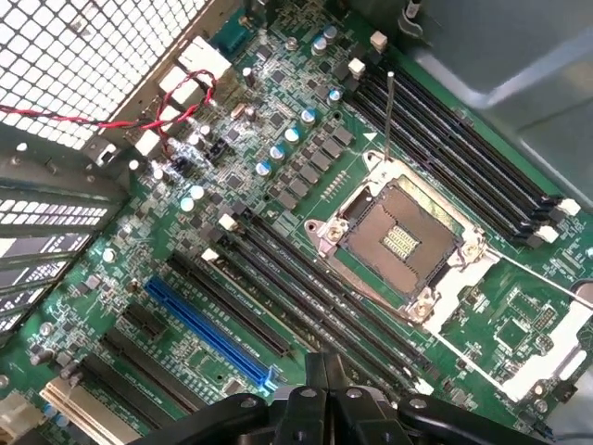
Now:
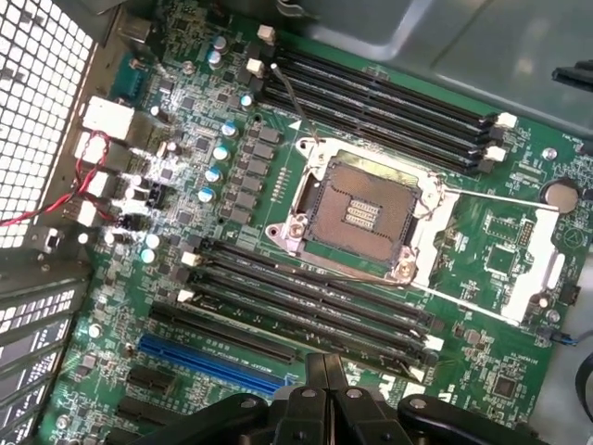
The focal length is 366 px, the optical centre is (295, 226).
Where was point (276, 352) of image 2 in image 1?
[272, 341]
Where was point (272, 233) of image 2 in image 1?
[310, 227]
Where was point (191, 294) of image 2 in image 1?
[216, 255]
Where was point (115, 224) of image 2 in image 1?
[169, 163]
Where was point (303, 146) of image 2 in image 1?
[369, 158]
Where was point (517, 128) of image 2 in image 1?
[574, 218]
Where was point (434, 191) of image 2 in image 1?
[475, 246]
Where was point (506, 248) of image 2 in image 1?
[521, 326]
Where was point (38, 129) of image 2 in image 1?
[142, 48]
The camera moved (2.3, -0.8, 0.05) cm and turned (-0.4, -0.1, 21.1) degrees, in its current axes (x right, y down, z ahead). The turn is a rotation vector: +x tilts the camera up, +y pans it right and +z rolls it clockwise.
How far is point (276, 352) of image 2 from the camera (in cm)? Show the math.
In image 1: (272, 341)
Lens distortion: small
Corrected for the turn = (272, 341) rotated by (0.4, 0.1, -21.1) degrees = (315, 339)
Parallax in x = 315 - 276 = 39 px
Pixels from centre = 315 - 295 = 20 px
Depth = (focal length * move right - pixels from centre * move ahead) / parallax = (366 * 2.3 - 20 * 0.05) / 39 = (841.8 - 1) / 39 = 840.8 / 39 = 21.6 cm
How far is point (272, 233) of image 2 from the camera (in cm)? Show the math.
In image 1: (310, 227)
Lens distortion: small
Corrected for the turn = (310, 227) rotated by (0.4, 0.1, -21.1) degrees = (310, 219)
Parallax in x = 310 - 272 = 38 px
Pixels from centre = 310 - 295 = 15 px
Depth = (focal length * move right - pixels from centre * move ahead) / parallax = (366 * 2.3 - 15 * 0.05) / 38 = (841.8 - 0.75) / 38 = 841.05 / 38 = 22.1 cm
